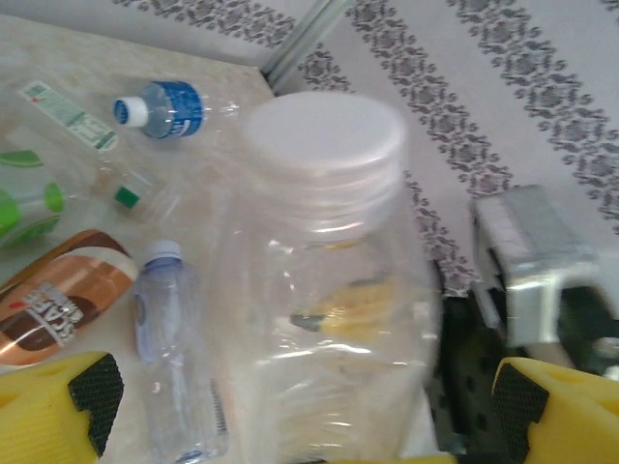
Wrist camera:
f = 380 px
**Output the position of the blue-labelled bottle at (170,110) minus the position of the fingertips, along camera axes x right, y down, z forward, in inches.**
(-5.7, -6.7, 12.5)

